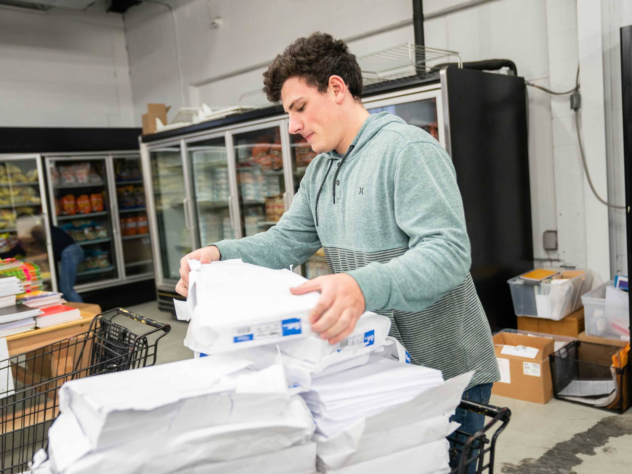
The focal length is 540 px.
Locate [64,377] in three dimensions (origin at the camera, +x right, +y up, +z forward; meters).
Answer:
(-0.83, -0.46, 1.79)

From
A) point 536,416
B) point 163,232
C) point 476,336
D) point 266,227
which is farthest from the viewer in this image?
point 163,232

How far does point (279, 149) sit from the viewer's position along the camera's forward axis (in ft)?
15.5

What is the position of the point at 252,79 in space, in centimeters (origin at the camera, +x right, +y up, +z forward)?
(-70, 173, 597)

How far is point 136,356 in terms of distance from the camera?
1.72 metres

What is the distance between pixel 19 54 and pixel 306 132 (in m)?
6.87

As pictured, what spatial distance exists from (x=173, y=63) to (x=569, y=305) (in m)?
5.61

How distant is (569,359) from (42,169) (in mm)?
5474

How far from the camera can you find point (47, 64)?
7.01m

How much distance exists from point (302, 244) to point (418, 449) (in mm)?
779

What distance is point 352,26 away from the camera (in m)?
4.90

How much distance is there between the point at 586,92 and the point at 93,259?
5722mm

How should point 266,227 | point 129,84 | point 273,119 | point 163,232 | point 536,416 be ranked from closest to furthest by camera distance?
point 536,416, point 273,119, point 266,227, point 163,232, point 129,84

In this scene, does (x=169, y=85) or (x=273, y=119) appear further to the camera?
(x=169, y=85)

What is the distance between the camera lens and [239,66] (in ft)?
19.8

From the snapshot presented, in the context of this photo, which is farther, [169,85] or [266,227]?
[169,85]

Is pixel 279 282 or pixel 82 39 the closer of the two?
pixel 279 282

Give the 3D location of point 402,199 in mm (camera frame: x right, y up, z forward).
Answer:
(178, 77, 1127)

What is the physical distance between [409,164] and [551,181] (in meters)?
3.04

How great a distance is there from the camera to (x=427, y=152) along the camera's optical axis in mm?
1150

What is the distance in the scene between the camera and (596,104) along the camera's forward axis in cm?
339

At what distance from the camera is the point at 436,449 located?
953mm

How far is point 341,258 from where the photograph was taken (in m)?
1.35
